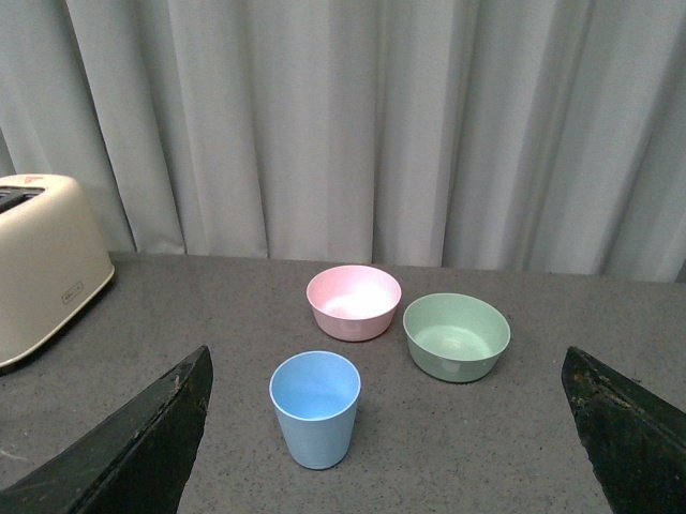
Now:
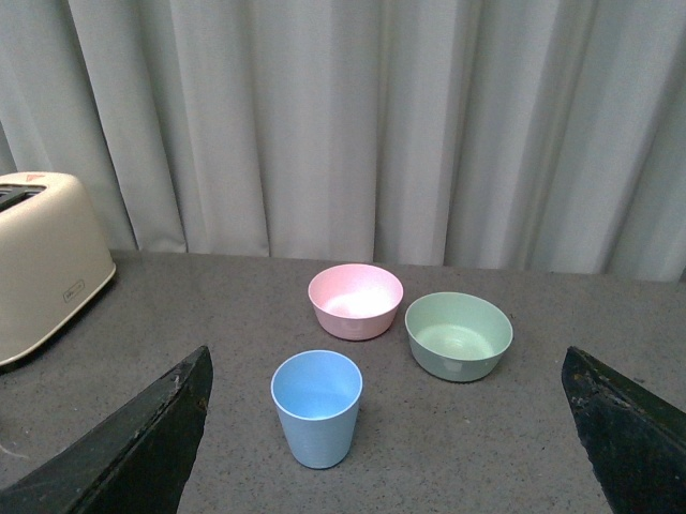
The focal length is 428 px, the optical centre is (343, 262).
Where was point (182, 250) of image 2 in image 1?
[181, 251]
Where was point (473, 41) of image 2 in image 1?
[470, 43]
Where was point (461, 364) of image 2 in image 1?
[459, 365]
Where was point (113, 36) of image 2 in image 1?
[111, 39]
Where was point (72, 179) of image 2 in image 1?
[70, 181]
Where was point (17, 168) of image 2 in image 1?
[16, 170]
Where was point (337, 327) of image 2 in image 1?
[335, 328]
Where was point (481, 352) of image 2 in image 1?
[479, 353]
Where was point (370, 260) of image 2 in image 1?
[368, 261]
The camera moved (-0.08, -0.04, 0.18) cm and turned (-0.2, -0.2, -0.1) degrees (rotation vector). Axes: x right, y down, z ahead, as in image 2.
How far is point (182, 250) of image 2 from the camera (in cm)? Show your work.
Same point in image 1: (181, 251)
Lens distortion: small
Without the rotation = (181, 251) rotated by (0.2, 0.2, 0.1) degrees = (183, 249)
Shift in x = 183 - 182 = 1 px, too small to triangulate
Depth ≈ 73.4 cm
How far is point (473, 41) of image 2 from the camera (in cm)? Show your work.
Same point in image 1: (470, 43)
Lens distortion: small
Without the rotation = (470, 43) rotated by (0.2, 0.2, 0.1) degrees = (472, 41)
Shift in x = 472 - 473 = -1 px, too small to triangulate
Depth ≈ 54.4 cm
